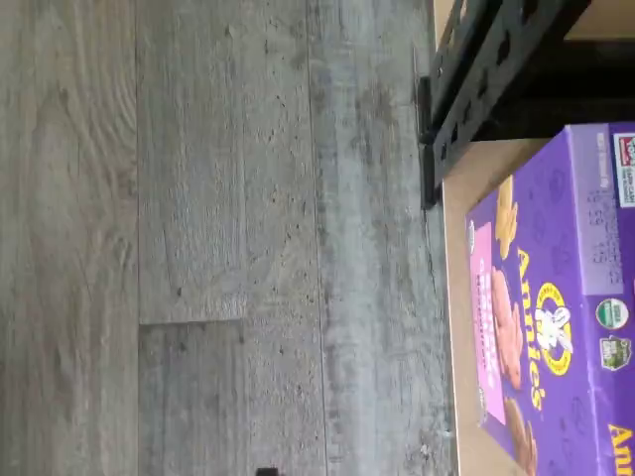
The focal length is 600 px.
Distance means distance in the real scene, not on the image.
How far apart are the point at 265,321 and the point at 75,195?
0.184m

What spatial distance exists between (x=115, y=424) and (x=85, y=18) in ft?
1.098

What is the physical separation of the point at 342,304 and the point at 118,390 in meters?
0.185

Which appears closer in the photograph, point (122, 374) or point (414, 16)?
point (122, 374)

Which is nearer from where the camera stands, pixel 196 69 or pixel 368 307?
pixel 368 307

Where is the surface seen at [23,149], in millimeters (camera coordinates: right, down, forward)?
(-246, -81, 489)

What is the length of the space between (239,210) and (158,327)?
111 mm

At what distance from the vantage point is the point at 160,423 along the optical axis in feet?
1.509

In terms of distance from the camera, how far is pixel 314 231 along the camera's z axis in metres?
0.476

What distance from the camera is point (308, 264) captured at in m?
0.472

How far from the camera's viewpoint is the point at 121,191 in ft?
1.584

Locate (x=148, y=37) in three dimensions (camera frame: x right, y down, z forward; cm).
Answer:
(-14.9, -17.7, 50.4)

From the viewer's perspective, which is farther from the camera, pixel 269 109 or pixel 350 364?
pixel 269 109

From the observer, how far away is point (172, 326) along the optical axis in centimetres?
46.8

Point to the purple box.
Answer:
(541, 327)

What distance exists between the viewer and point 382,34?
503 mm

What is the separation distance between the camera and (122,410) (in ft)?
1.516

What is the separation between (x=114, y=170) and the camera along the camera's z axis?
485 mm

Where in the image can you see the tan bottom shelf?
[476, 169]
